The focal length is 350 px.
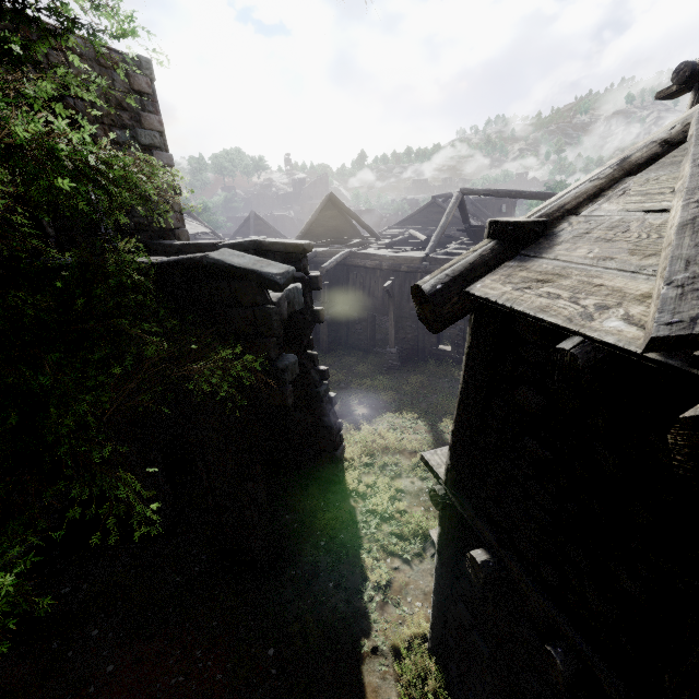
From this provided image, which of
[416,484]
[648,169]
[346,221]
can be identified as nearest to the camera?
[648,169]

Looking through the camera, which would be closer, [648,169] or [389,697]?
[648,169]

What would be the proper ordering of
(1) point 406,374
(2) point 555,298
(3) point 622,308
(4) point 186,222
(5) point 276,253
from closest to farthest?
(3) point 622,308 < (2) point 555,298 < (5) point 276,253 < (1) point 406,374 < (4) point 186,222

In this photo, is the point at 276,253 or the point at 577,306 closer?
the point at 577,306

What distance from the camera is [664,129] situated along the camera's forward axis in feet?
11.1

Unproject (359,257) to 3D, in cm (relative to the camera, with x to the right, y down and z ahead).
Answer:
(58, -515, 1952)

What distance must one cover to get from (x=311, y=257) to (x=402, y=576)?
17.0m

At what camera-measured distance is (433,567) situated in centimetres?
803

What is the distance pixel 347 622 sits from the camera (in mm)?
6699

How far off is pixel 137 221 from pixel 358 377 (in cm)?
1151

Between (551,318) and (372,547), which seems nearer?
(551,318)

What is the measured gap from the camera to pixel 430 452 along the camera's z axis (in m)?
5.41

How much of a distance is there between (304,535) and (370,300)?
1371 centimetres

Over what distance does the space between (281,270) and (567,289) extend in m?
3.71

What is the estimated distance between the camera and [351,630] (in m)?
6.61

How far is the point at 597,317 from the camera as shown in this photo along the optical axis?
2.06 m

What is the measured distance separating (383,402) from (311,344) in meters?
7.07

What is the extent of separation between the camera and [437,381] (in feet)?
55.7

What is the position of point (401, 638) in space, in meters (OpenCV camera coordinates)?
(0.94, 5.24, 6.34)

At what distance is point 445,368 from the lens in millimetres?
18234

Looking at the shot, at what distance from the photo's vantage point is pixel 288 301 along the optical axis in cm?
640

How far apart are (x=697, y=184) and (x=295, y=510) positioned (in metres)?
9.70

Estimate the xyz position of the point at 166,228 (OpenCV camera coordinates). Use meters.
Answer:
(-5.34, -3.52, 10.20)
